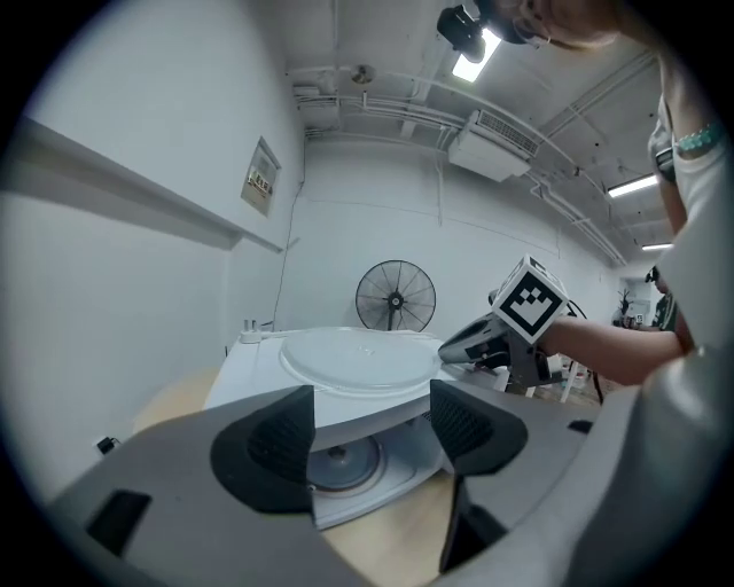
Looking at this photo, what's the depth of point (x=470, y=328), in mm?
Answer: In this image, the depth of point (x=470, y=328) is roughly 252 mm.
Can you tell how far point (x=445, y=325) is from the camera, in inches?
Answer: Point (x=445, y=325) sits 76 in from the camera.
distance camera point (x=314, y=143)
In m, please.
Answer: The range from the camera to point (x=314, y=143) is 1.70 m.
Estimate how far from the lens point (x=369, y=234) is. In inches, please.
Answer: The distance from the camera to point (x=369, y=234) is 72 in.
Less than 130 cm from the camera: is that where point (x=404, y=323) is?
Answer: no
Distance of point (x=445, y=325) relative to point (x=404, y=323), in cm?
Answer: The distance separating point (x=404, y=323) and point (x=445, y=325) is roughly 61 cm.
